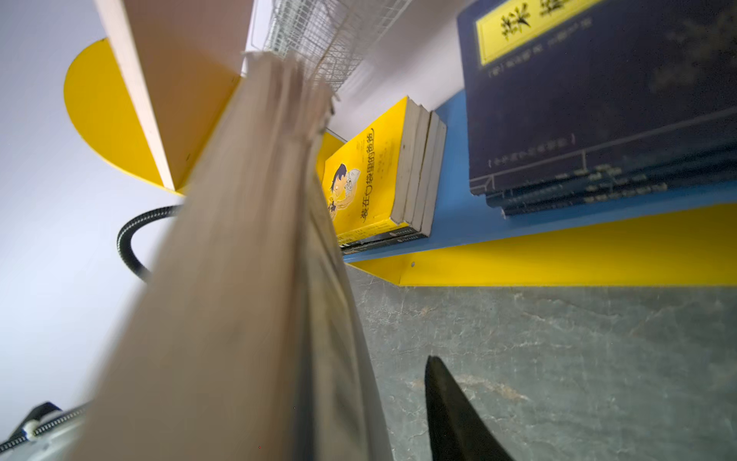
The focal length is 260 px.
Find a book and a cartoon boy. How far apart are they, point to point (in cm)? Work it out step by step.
Book: at (600, 82), depth: about 13.2 cm
Cartoon boy: at (346, 178), depth: about 37.8 cm
Gap across the image: about 15.3 cm
Depth gap = 37.8 - 13.2 = 24.6 cm
Distance = sqrt(gap across the image^2 + depth gap^2) = sqrt(15.3^2 + 24.6^2) = 29.0 cm
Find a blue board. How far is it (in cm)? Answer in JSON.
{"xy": [466, 223], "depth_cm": 24.4}
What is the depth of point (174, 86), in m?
0.194
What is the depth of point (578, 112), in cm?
13.8
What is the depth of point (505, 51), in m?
0.169
